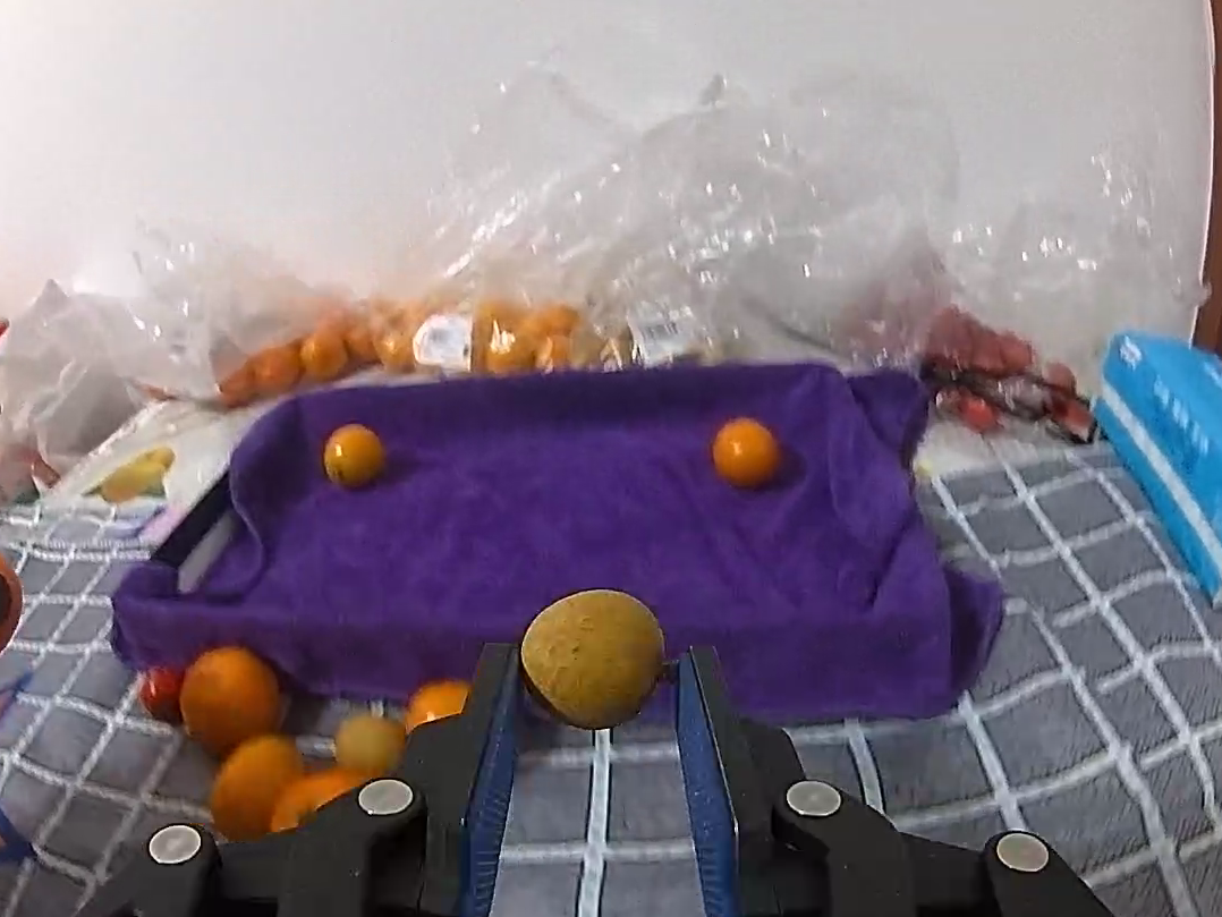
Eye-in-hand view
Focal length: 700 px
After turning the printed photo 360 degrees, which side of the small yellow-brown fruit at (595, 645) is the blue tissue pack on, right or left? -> right
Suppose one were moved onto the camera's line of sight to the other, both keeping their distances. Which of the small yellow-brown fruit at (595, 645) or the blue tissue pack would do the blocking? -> the small yellow-brown fruit
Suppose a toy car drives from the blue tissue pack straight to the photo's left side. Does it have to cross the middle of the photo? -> yes
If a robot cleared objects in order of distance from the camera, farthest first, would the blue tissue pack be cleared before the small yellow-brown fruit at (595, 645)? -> yes
